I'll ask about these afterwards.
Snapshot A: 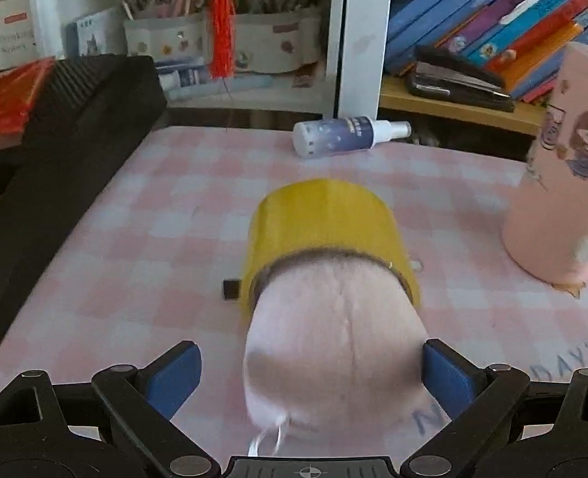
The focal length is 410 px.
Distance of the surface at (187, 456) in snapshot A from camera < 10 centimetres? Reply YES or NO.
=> YES.
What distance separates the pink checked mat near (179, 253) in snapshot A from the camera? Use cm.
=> 27.4 centimetres.
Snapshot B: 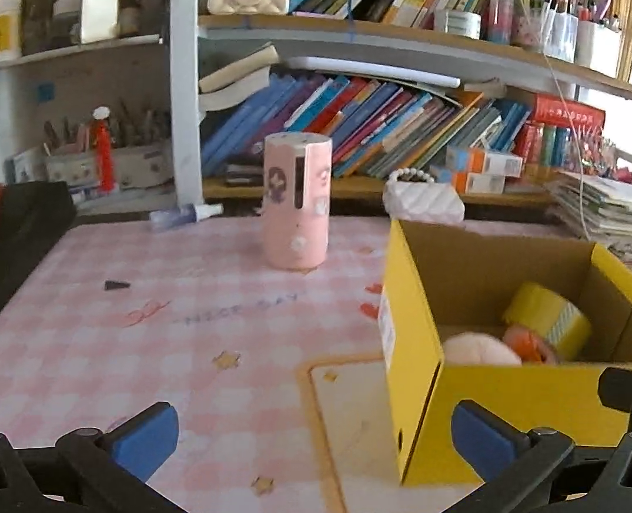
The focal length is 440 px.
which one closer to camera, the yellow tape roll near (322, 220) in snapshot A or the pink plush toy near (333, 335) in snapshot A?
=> The pink plush toy.
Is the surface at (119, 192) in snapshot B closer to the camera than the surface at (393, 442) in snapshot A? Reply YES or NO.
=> NO.
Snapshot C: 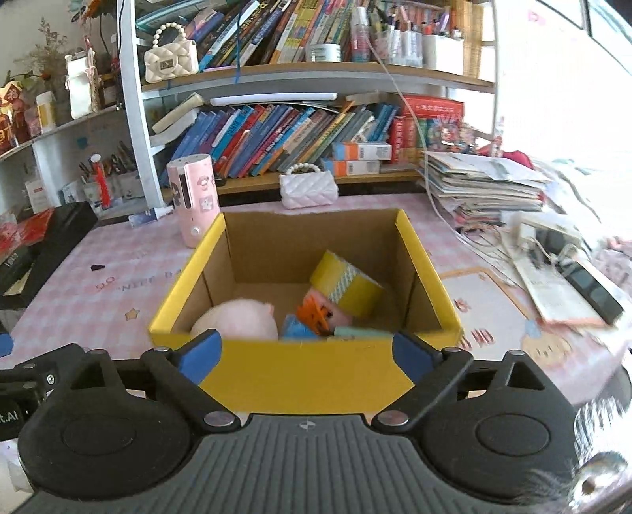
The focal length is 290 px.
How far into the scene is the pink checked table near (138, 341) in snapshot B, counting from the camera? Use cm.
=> 41.4 centimetres.
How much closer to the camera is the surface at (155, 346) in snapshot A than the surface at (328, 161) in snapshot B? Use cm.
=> 31.1 centimetres.
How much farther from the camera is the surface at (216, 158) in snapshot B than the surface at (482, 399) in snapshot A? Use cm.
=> 68.2 centimetres.
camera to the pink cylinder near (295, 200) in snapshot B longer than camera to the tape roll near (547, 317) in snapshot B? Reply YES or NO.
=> YES.
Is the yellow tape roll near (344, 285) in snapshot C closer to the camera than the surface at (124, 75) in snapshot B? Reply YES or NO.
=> YES.
